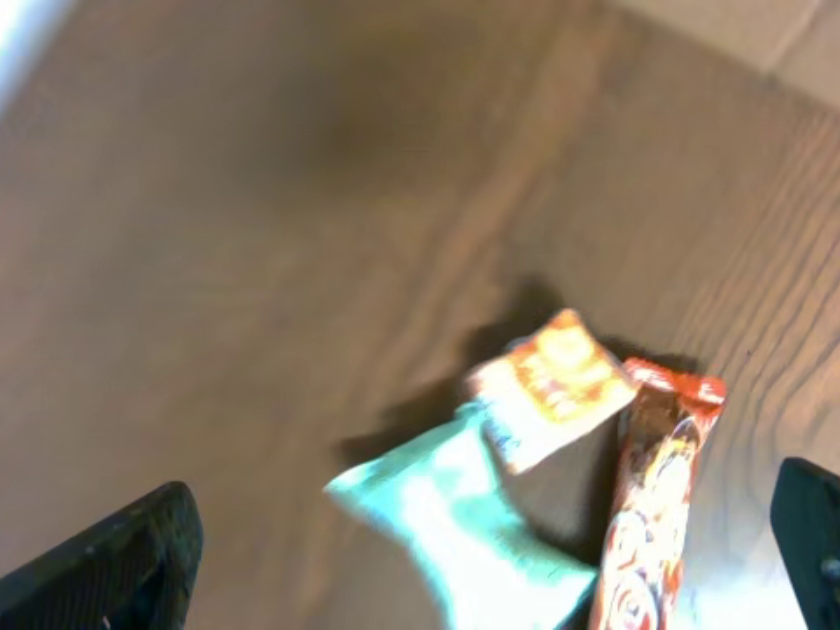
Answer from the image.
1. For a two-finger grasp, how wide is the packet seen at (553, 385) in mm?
71 mm
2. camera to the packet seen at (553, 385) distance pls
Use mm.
278 mm
